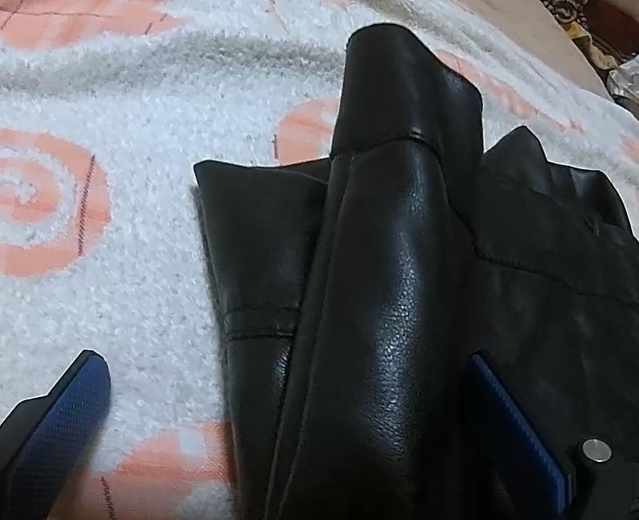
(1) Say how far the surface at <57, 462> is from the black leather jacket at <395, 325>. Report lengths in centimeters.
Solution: 8.3 cm
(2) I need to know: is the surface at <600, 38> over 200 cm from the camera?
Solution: No
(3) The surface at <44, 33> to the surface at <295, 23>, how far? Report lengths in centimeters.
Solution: 15.1 cm
